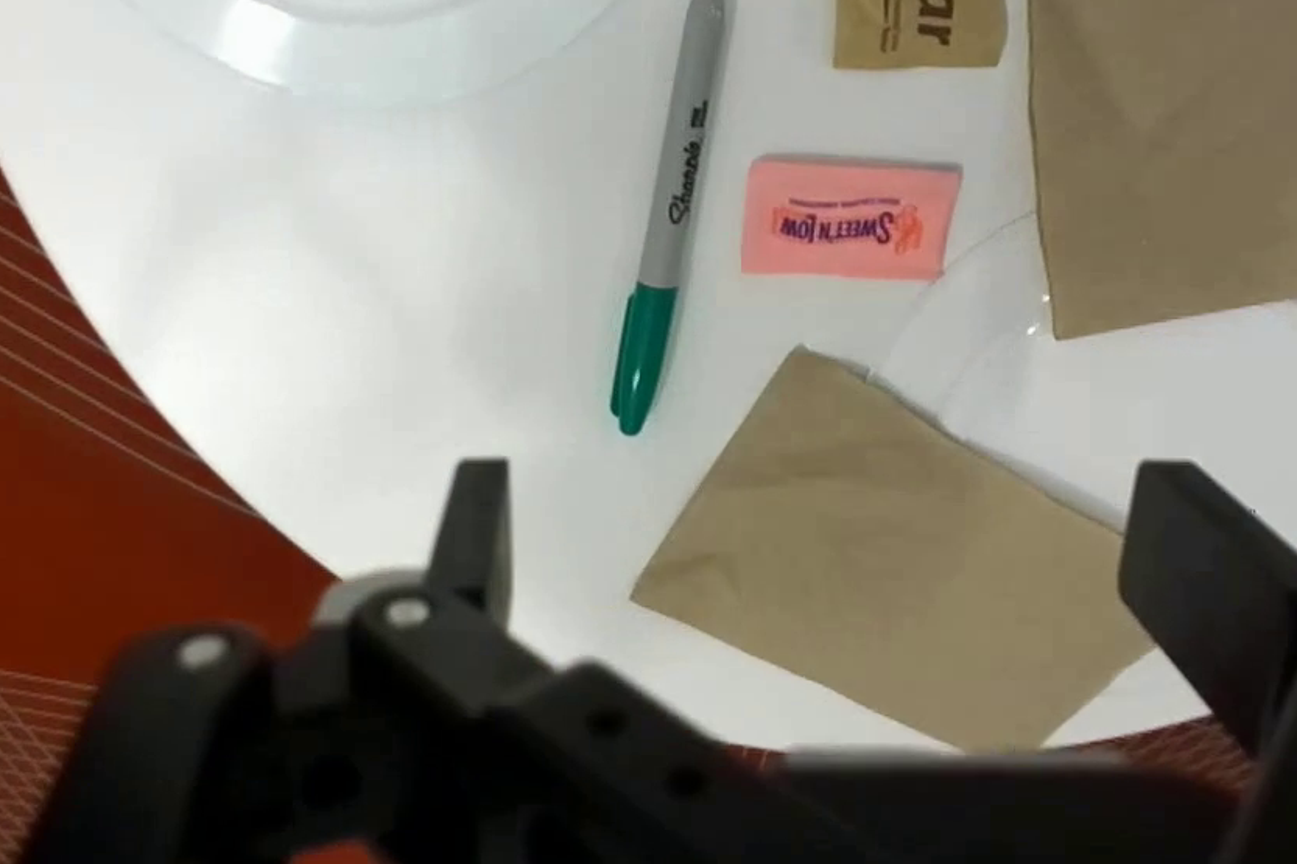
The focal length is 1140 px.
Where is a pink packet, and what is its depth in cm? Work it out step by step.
Location: (852, 217)
Endpoints: (742, 213), (951, 222)
Span in pixels = √((951 − 742)² + (222 − 213)²) = 209 px
Actual span ≈ 6.3 cm
Distance = focal length × actual span ÷ span in pixels = 1140 × 6.3 ÷ 209 = 34.4 cm
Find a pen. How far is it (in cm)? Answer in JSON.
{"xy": [673, 206], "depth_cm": 33.6}
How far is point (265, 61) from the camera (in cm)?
32.0
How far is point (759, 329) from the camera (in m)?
0.358
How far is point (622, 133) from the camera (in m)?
0.334
